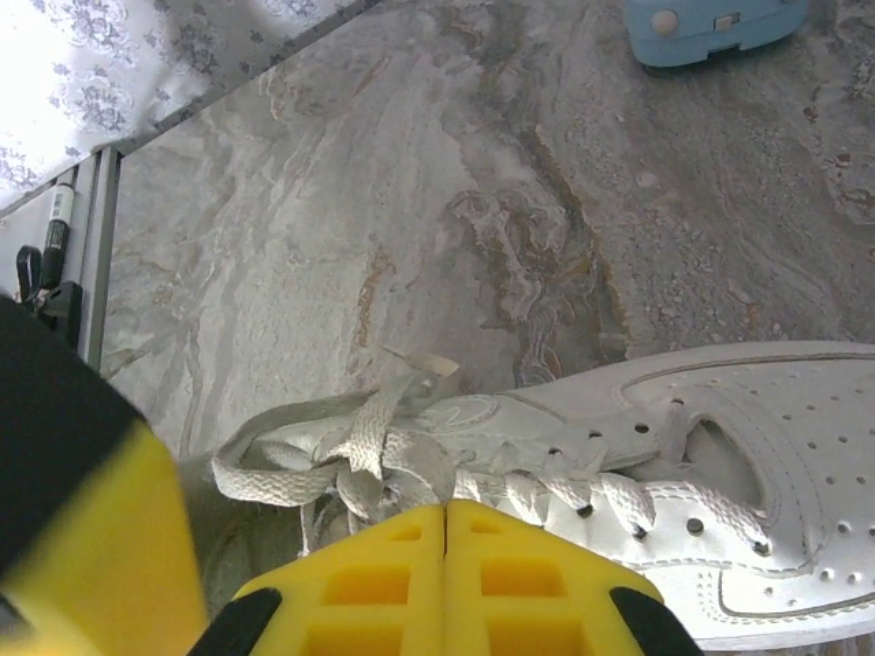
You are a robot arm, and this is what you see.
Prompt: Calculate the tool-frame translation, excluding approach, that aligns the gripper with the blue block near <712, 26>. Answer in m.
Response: Right 0.14 metres, then up 0.10 metres

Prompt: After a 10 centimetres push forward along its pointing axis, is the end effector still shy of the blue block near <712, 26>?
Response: Yep

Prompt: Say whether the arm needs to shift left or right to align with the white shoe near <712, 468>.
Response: Right

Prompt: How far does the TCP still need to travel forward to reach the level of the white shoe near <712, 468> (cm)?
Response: 4 centimetres

